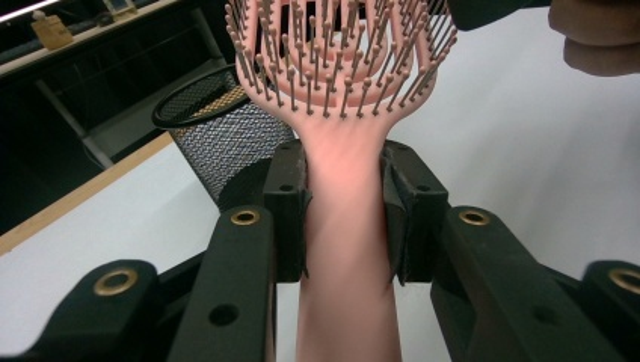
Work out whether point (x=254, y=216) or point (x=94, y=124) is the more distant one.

point (x=94, y=124)

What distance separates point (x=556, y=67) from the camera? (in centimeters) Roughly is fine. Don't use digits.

thirty-one centimetres

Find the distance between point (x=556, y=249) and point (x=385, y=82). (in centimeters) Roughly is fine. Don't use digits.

fifteen centimetres

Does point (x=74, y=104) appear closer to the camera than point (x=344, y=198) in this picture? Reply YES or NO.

NO

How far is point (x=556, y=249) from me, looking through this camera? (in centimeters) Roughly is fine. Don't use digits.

eighteen centimetres

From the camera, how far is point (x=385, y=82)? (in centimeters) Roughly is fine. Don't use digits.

ten centimetres

